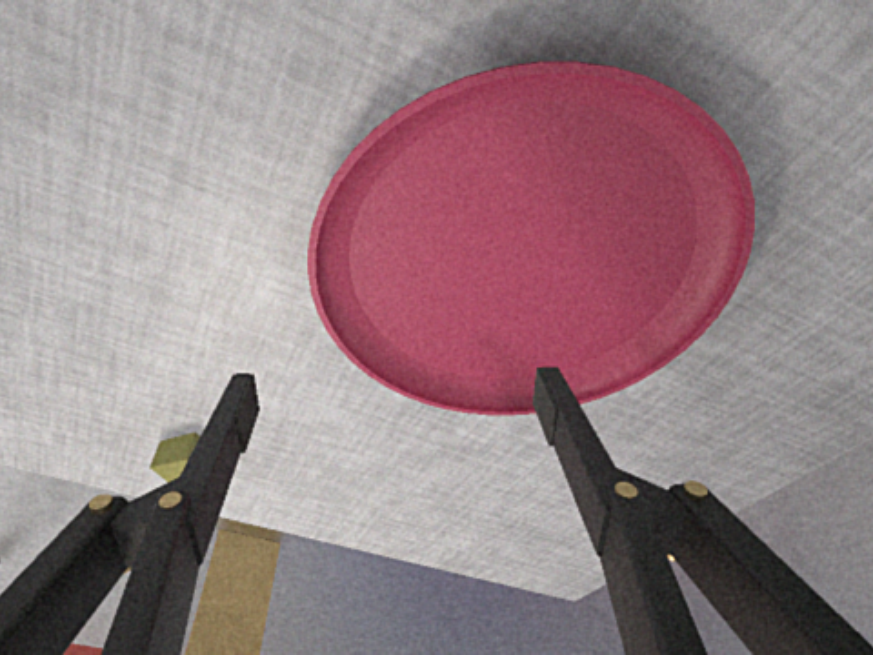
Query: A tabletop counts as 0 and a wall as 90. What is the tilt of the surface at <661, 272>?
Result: around 0 degrees
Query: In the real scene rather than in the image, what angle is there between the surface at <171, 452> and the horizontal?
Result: around 89 degrees
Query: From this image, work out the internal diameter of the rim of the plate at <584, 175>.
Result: around 0.25 meters
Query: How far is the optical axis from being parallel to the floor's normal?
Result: around 44 degrees
